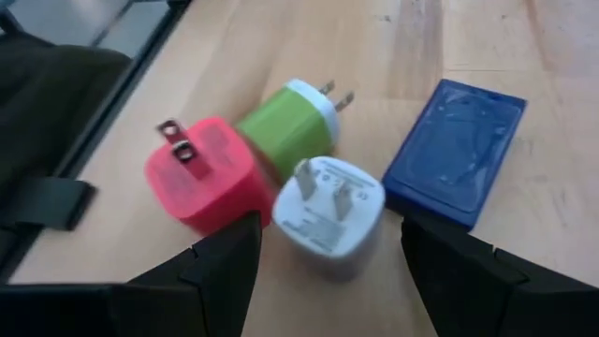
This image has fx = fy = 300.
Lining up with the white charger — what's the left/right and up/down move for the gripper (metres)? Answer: 0.002 left, then 0.008 up
